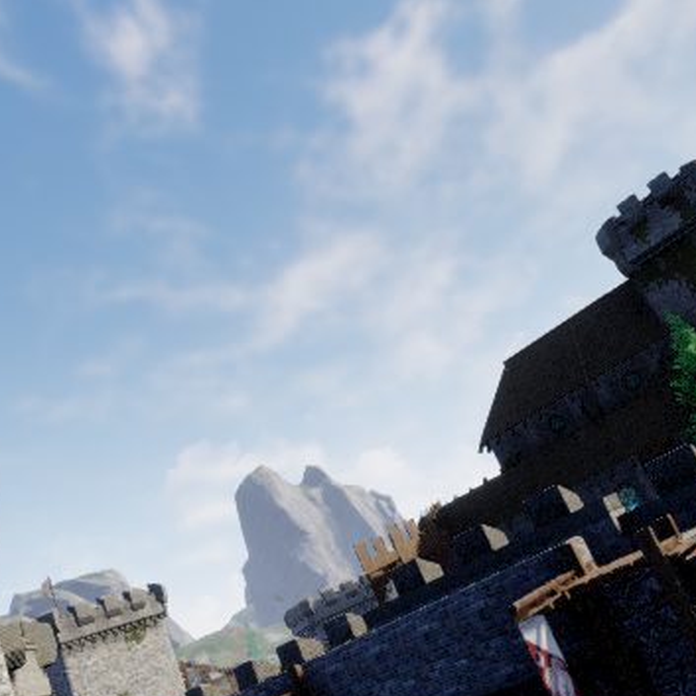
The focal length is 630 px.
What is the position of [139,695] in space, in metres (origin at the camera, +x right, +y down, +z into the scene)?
(-18.51, 31.55, 56.56)

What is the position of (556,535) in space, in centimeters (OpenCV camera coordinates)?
(620, 551, 1728)

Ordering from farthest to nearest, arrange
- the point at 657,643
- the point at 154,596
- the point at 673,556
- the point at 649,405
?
the point at 154,596 > the point at 649,405 > the point at 657,643 > the point at 673,556

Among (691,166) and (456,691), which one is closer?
(456,691)

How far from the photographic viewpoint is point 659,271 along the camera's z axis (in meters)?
39.0

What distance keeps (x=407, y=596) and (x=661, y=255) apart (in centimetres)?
2971

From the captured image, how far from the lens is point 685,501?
1536 cm

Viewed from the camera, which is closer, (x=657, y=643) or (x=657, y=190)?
(x=657, y=643)

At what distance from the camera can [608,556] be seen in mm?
16229

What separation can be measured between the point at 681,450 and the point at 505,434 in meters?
29.5

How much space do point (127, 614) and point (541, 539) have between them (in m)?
53.4

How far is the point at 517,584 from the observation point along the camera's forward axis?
46.6 ft

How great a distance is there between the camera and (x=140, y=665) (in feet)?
191

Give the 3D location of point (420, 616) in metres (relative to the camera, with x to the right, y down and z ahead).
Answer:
(2.00, 7.19, 15.93)

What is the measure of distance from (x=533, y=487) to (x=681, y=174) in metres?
21.8

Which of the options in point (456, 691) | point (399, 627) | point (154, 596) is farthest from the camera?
point (154, 596)

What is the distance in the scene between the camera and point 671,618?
12.2 m

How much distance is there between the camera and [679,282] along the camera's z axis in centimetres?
3814

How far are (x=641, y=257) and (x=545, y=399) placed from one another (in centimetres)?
1127

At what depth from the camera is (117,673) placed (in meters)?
56.6

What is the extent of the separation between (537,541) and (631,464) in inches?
843

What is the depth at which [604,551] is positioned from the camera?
16.3 meters

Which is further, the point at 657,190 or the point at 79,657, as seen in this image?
the point at 79,657
